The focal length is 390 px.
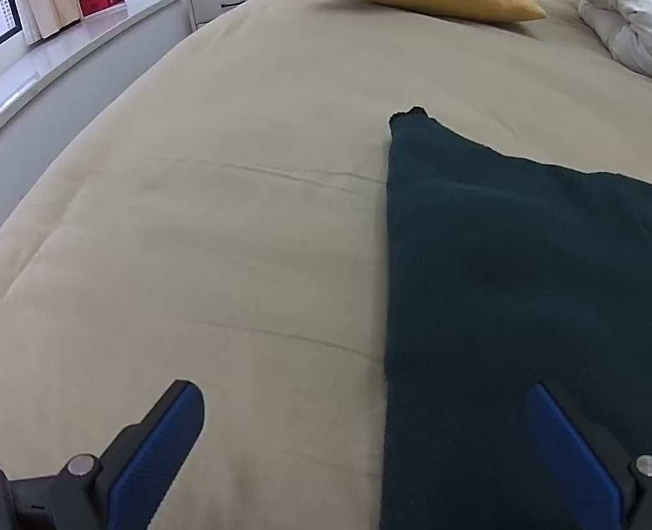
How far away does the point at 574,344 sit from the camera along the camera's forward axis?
14.7 centimetres

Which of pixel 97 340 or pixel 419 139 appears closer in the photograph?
pixel 97 340

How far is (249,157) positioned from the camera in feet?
1.009

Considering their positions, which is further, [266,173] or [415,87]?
[415,87]

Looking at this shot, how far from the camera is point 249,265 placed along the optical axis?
0.231 meters

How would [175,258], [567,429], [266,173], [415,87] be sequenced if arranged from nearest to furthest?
[567,429] → [175,258] → [266,173] → [415,87]

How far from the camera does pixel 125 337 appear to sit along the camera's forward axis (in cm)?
20.1

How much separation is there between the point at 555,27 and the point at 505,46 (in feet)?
1.038

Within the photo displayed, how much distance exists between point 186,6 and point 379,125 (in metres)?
1.772

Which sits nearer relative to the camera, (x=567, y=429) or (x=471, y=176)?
(x=567, y=429)

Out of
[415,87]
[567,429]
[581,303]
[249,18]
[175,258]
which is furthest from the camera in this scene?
[249,18]

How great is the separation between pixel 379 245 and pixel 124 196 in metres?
0.210

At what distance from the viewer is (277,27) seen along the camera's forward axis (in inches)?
22.41

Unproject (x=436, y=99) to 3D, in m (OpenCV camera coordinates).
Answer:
(0.112, -0.172, 0.366)

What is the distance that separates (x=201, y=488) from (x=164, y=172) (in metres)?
0.248

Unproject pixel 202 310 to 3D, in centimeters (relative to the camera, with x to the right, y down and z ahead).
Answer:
(-7.0, 2.6, 21.2)

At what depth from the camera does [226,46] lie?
523 mm

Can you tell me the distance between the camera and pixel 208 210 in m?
0.267

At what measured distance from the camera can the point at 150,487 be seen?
0.074 metres

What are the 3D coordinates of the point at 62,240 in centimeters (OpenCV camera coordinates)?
(-21.2, -1.8, 26.0)

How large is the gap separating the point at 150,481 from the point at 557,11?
46.75 inches

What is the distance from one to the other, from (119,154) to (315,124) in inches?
7.68

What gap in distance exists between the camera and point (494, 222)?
193mm
